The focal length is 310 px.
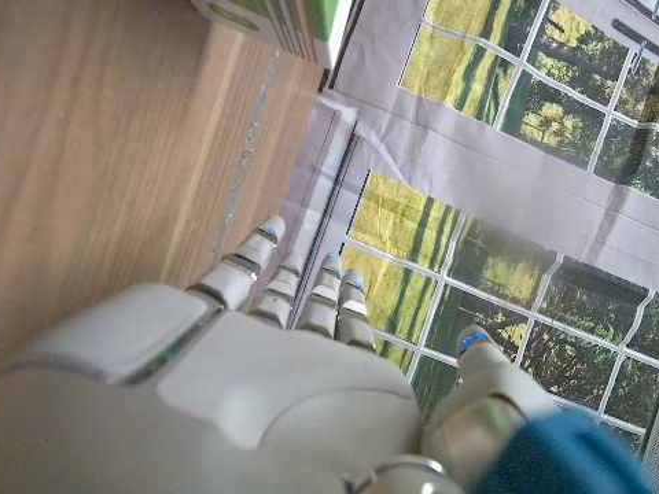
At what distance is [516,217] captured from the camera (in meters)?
0.55

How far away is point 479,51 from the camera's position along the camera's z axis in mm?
536

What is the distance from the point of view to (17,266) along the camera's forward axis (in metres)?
0.12

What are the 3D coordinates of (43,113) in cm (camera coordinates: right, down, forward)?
(-9.5, -4.1, 11.5)

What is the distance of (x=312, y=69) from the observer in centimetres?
46.4

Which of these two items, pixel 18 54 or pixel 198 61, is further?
pixel 198 61

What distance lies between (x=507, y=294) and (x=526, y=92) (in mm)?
347

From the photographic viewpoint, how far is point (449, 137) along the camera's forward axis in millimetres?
547

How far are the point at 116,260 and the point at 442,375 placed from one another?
0.54 meters

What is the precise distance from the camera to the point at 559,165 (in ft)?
1.77

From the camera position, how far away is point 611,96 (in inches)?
21.09

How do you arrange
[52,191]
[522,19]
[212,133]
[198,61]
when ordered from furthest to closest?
[522,19]
[212,133]
[198,61]
[52,191]

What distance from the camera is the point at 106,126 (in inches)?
5.59

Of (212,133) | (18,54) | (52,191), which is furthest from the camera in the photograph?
(212,133)

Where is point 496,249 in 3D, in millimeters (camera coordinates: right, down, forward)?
(318, 4, 553)

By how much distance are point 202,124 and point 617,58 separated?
0.74 m

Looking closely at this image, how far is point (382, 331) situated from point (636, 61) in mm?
673

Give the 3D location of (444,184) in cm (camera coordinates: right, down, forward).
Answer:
(21.4, -10.6, 55.1)

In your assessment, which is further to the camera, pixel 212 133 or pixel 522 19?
pixel 522 19

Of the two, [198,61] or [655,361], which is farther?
[655,361]

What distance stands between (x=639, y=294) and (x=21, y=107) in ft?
2.70

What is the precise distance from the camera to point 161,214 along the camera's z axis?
0.20m

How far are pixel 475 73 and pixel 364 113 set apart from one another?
0.21 meters
